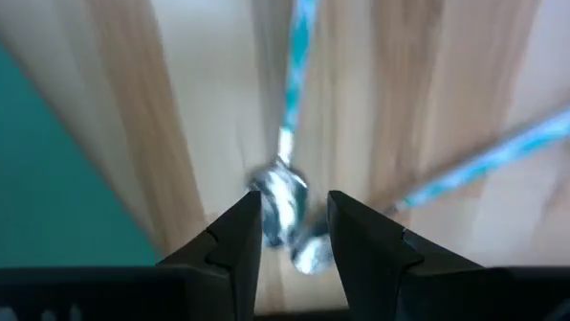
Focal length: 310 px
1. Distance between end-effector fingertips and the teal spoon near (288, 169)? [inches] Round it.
3
